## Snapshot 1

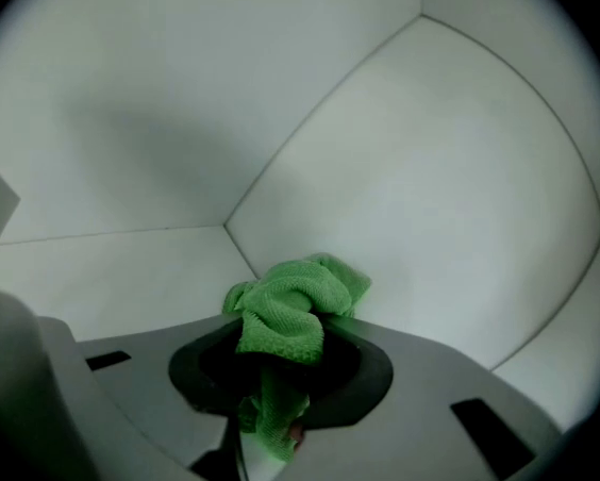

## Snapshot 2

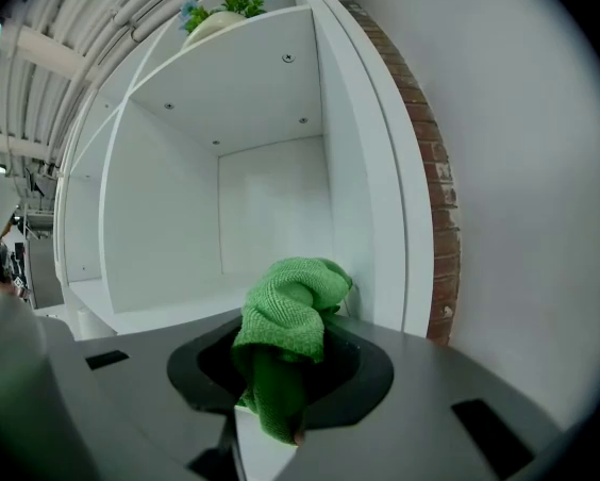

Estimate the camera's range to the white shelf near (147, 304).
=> 15.6 centimetres
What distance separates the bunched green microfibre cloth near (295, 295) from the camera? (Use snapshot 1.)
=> 9.1 centimetres
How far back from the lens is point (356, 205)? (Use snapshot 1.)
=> 10.1 centimetres
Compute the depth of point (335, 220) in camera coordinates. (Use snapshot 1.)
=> 10.8 centimetres
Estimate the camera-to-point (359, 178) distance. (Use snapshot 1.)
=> 9.8 centimetres
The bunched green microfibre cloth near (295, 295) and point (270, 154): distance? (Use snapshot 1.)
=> 10.3 centimetres
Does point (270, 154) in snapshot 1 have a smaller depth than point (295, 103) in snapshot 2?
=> yes
